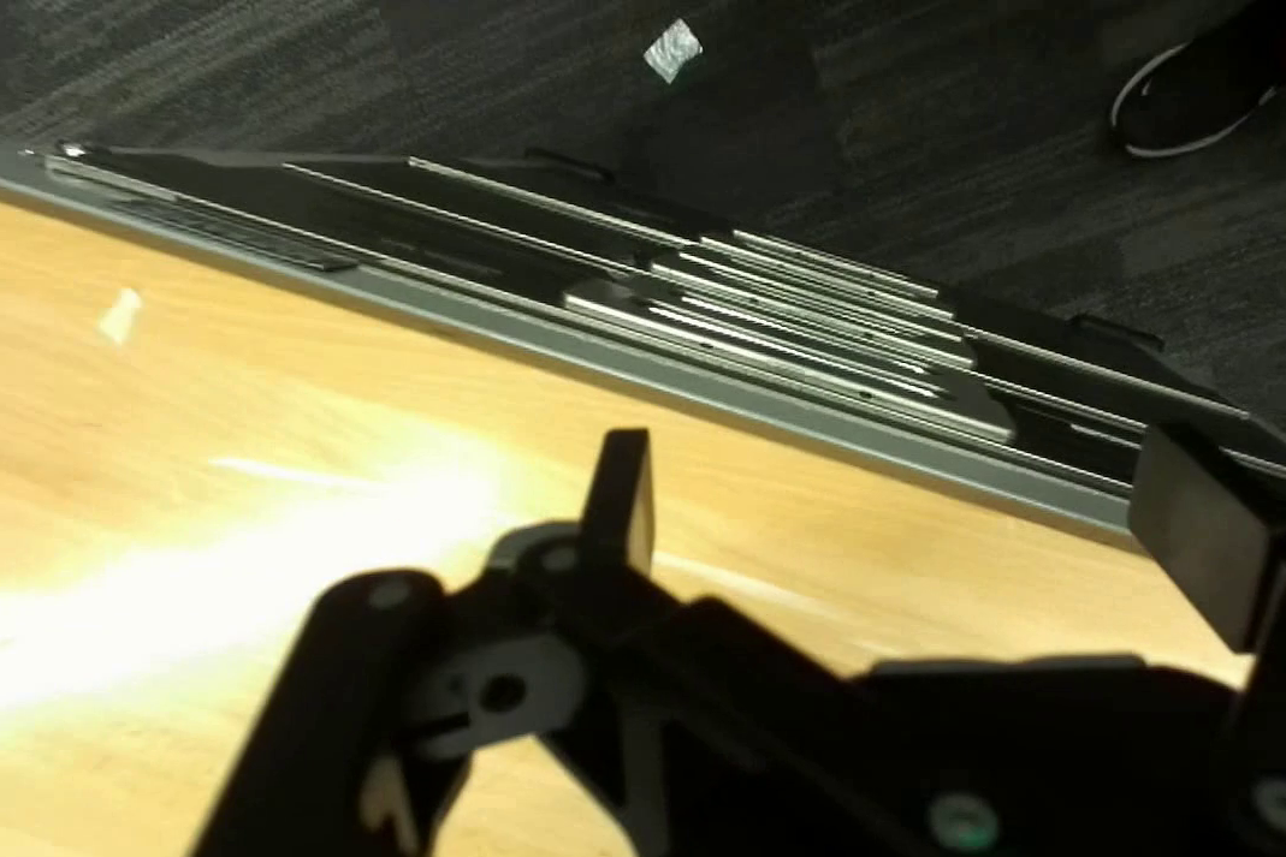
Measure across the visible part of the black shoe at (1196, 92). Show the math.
True size ≈ 12.9 cm
Edge pixels: (1174, 47), (1220, 139)
Size in pixels = √((1220 - 1174)² + (139 - 47)²) = 103 px
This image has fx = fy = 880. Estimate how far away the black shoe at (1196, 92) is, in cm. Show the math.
Distance from the camera = focal length · true size / size in pixels = 880 · 12.9 / 103 = 110.2 cm
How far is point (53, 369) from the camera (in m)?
0.393
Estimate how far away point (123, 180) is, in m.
0.429
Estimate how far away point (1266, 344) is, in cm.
118.7
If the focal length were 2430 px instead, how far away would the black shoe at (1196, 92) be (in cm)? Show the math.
Distance from the camera = focal length · true size / size in pixels = 2430 · 12.9 / 103 = 304.3 cm
